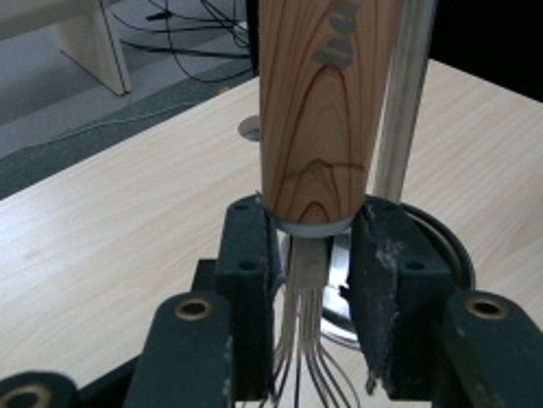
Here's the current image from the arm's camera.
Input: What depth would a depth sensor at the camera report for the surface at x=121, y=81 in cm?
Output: 160.6
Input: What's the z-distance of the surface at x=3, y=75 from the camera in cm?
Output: 173.3
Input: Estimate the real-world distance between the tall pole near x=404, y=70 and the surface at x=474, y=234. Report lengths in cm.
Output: 19.7
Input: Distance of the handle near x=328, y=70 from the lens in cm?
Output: 7.7
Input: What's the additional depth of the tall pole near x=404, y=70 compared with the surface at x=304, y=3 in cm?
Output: 17.5
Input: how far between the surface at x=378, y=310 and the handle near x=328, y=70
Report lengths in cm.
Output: 4.3
